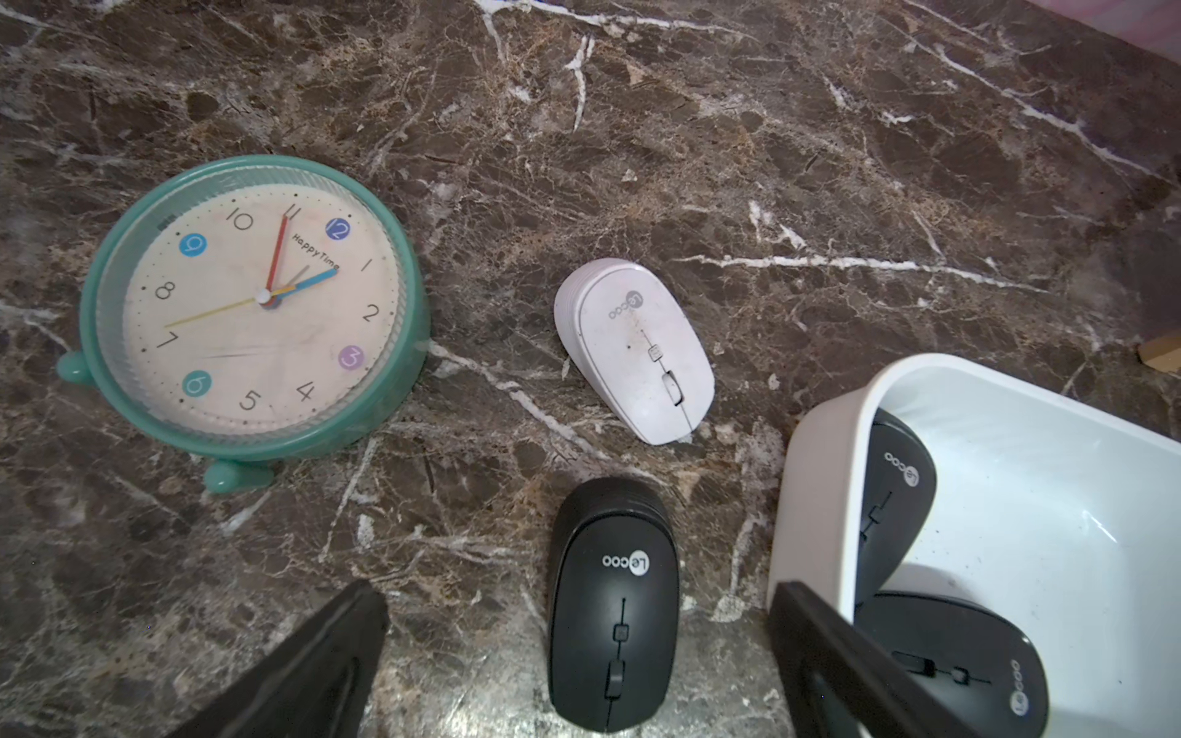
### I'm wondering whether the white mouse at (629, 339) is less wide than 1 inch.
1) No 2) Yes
1) No

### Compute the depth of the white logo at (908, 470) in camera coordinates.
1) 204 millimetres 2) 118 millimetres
1) 204 millimetres

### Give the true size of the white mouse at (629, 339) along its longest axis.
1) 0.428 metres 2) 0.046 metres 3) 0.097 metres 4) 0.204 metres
3) 0.097 metres

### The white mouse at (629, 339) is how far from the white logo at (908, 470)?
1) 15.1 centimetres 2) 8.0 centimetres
1) 15.1 centimetres

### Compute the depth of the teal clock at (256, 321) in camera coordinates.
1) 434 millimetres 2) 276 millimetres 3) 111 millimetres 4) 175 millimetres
4) 175 millimetres

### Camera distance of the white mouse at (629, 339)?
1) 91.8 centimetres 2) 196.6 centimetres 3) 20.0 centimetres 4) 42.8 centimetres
3) 20.0 centimetres

